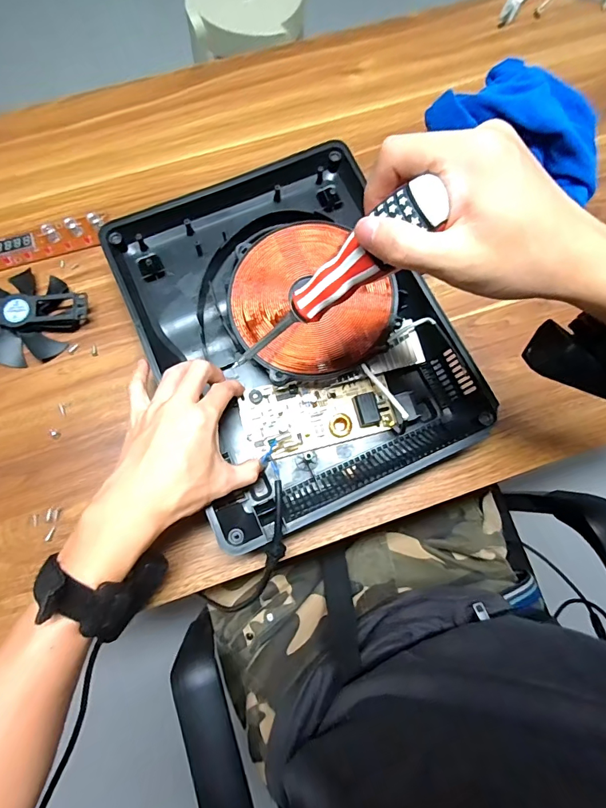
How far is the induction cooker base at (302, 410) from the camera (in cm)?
41.7
